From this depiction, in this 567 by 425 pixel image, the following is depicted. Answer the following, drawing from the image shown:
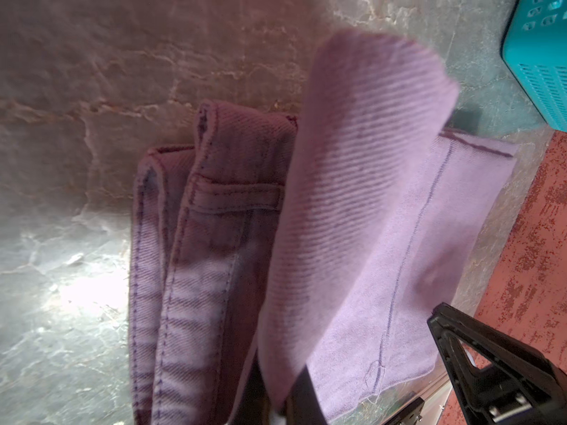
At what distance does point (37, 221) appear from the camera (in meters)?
0.09

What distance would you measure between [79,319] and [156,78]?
0.11 metres

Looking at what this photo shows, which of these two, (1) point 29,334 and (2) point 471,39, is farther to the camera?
(2) point 471,39

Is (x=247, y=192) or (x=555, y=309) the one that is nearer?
(x=247, y=192)

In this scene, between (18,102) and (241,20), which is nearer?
(18,102)

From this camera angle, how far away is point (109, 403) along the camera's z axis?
5.14 inches

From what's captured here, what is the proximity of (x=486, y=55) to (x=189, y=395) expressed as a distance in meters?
0.35

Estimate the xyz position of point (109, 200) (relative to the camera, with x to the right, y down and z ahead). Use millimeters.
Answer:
(-76, -5, 102)

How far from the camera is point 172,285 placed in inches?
3.81

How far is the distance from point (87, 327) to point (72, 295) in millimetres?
18

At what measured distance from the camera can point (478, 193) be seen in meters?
0.24

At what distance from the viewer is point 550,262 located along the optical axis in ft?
1.61

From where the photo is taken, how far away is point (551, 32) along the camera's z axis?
0.681 ft

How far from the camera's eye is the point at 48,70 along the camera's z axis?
0.08m

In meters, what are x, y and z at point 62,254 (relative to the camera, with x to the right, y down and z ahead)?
(-0.094, 0.017, 0.099)

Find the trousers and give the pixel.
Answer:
[363, 165]

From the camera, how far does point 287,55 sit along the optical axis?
127 mm

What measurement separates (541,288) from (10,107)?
768mm
